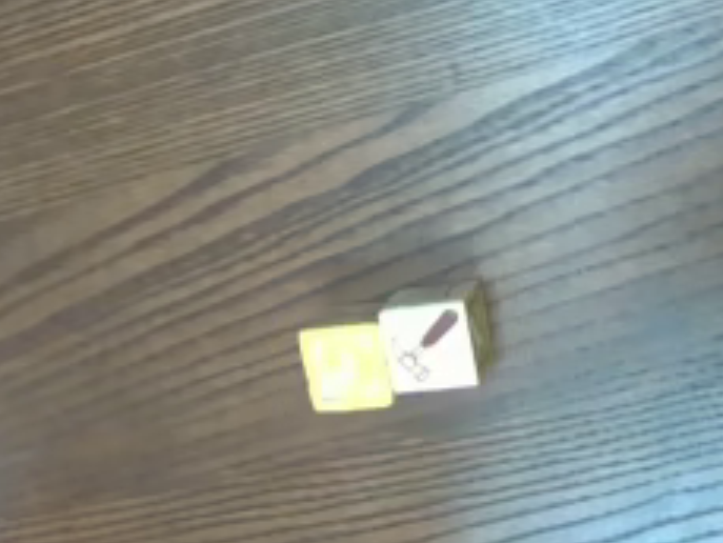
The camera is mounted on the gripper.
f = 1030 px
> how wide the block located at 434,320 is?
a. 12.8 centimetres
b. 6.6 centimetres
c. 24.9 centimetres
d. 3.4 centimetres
d. 3.4 centimetres
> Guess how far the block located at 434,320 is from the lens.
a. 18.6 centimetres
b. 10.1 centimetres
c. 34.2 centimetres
c. 34.2 centimetres
